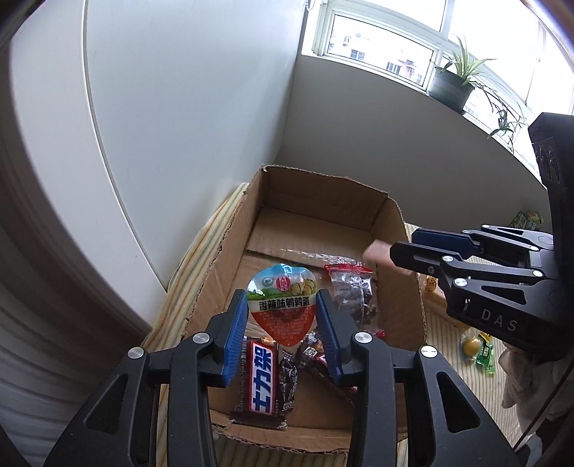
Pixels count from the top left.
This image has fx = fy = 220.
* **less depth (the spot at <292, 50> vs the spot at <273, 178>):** the spot at <273, 178>
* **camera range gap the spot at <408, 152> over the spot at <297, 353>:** 45 cm
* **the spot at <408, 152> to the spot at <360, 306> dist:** 63 cm
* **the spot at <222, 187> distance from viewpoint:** 28 cm
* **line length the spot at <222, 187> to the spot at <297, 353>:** 22 cm
